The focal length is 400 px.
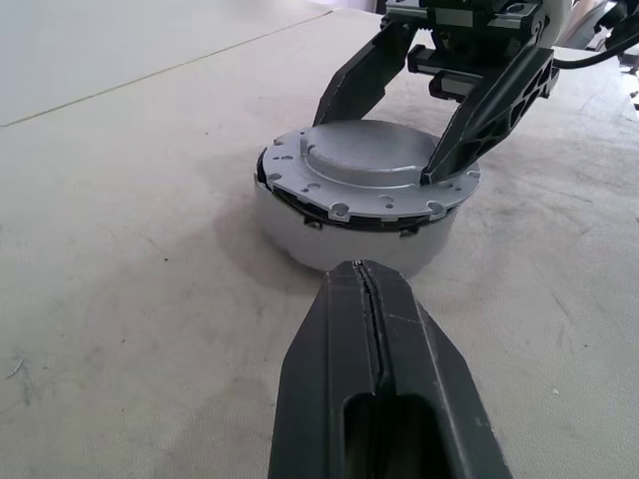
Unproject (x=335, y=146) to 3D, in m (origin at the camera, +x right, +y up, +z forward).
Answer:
(0.007, 0.042, 0.172)

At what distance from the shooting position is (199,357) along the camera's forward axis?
0.13 m

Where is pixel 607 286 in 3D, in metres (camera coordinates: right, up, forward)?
(0.128, -0.021, 0.174)

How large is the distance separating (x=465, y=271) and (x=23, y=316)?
0.18m

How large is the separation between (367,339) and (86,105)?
294mm

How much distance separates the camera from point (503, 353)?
0.14 metres

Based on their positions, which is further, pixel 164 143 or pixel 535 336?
pixel 164 143

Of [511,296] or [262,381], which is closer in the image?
[262,381]

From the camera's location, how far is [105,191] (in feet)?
0.66

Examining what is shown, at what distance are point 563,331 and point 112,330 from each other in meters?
0.17

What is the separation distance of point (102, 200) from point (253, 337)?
4.52 inches

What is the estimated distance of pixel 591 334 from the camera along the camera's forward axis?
15.2cm

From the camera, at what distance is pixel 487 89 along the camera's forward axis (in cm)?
15.8

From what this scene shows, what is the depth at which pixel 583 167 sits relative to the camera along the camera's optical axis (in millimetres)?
263

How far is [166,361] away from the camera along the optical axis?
0.13m

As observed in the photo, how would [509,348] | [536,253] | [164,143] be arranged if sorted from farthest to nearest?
[164,143], [536,253], [509,348]

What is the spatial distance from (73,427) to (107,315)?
41 millimetres

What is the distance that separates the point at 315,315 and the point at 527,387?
0.324ft

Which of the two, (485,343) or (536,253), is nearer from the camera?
(485,343)

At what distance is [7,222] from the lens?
0.18 m

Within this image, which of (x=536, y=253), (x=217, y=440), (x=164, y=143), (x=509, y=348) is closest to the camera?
(x=217, y=440)

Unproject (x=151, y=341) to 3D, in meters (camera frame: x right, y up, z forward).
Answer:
(-0.059, -0.035, 0.137)

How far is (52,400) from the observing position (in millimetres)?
118
